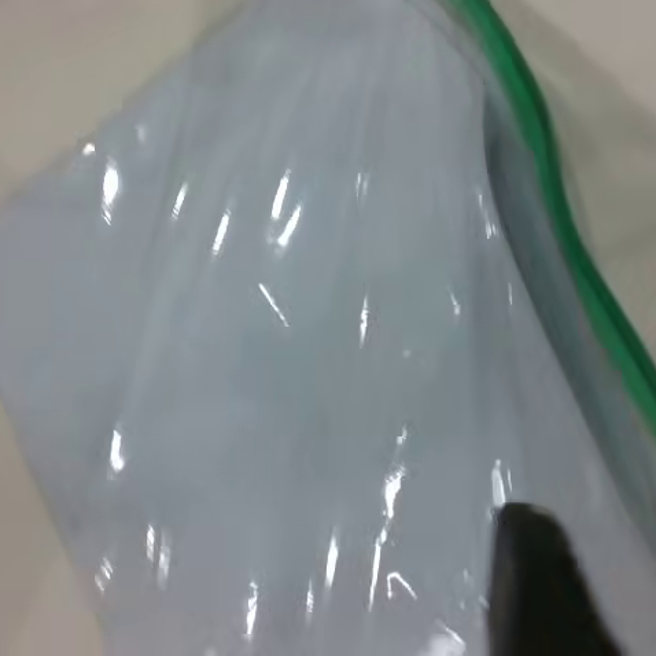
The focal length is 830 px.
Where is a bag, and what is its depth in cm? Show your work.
Position in the image: (261, 383)
Opposite edges: (51, 514), (600, 280)
Size in pixels = sqrt((600 - 51)^2 + (514 - 280)^2) = 597 px
True size ≈ 21.3 cm
Distance = focal length * true size / size in pixels = 830 * 21.3 / 597 = 29.6 cm
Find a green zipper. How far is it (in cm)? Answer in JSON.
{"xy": [589, 286], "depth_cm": 25.6}
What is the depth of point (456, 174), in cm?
28.1
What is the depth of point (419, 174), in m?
0.287
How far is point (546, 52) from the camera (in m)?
0.281
